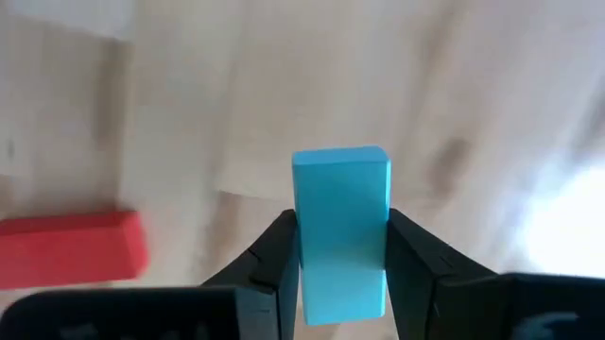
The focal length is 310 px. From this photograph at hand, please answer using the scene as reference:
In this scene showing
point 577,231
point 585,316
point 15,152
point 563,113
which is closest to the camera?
point 585,316

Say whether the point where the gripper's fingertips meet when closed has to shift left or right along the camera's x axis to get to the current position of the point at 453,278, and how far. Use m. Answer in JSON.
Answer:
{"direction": "right", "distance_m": 0.019}

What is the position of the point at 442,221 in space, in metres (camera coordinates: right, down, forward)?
(0.074, 0.028, 0.169)

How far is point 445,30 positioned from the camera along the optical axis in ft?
0.44

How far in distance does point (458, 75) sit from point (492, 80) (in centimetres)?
1.8

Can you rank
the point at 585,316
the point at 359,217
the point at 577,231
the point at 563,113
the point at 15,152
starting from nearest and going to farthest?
the point at 585,316 < the point at 359,217 < the point at 15,152 < the point at 563,113 < the point at 577,231

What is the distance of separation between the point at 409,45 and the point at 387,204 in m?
0.08

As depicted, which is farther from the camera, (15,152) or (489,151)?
(489,151)

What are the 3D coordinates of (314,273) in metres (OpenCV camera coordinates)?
(0.002, 0.033, 0.097)

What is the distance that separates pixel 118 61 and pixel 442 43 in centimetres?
13.8

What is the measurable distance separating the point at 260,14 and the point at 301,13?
17 mm

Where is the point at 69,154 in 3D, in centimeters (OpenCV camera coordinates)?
(-10.4, -0.7, 13.2)

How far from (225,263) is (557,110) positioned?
0.19m

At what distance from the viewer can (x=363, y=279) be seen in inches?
3.85

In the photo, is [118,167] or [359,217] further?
[118,167]

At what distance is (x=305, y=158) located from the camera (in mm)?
89

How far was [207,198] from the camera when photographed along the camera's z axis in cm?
14.7

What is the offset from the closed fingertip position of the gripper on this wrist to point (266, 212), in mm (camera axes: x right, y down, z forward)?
(-32, 3, 44)

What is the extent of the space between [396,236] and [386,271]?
0.048 feet

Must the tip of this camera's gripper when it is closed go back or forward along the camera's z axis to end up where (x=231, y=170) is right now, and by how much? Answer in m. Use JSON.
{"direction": "forward", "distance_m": 0.035}

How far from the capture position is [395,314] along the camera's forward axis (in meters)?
0.09

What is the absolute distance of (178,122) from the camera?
0.13m

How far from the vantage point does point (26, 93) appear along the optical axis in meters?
0.12

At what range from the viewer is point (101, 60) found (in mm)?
121

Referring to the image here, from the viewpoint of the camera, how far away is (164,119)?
132 millimetres

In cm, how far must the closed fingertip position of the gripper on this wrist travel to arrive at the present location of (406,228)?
2.8

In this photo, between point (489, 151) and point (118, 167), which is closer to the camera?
point (118, 167)
